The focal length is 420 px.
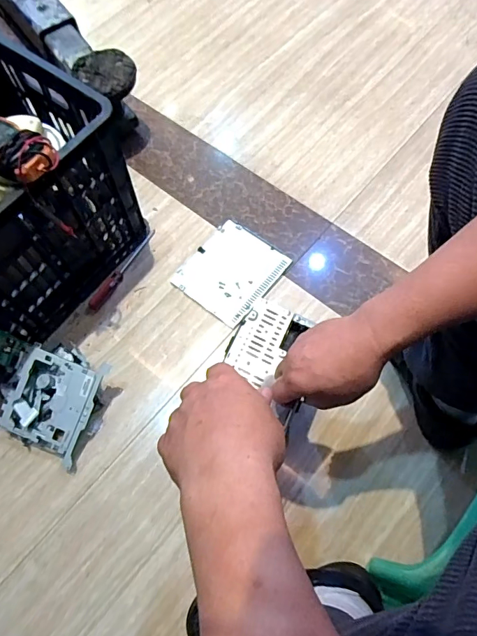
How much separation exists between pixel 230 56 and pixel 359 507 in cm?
102.0

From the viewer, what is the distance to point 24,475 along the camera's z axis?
67.4 cm

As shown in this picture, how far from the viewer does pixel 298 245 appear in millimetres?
833

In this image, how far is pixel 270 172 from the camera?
906mm

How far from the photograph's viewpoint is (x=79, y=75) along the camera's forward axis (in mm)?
836

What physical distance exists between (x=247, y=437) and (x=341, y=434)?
0.47 m

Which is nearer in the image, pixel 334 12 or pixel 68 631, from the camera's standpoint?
pixel 68 631

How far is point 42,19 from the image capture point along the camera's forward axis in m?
0.94

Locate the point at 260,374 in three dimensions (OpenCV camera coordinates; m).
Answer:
(0.027, 0.071, 0.529)

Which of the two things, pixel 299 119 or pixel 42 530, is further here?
pixel 299 119

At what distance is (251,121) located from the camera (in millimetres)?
969

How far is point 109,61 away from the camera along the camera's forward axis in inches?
33.36

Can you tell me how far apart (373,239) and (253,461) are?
27.00 inches

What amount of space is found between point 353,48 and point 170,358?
34.42 inches

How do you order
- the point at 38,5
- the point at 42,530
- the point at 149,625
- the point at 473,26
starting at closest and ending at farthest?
the point at 149,625, the point at 42,530, the point at 38,5, the point at 473,26

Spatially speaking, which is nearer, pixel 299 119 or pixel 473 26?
pixel 299 119

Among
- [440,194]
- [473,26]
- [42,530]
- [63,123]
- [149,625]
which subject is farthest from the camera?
[473,26]

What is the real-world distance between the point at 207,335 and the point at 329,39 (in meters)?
0.82

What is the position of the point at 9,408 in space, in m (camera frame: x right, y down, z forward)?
(-0.376, 0.149, 0.677)

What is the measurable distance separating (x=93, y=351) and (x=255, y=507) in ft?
1.96

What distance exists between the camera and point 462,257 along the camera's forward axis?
1.142ft

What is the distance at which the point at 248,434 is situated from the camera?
0.26 meters

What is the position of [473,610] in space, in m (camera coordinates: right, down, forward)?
(0.157, 0.196, 0.282)
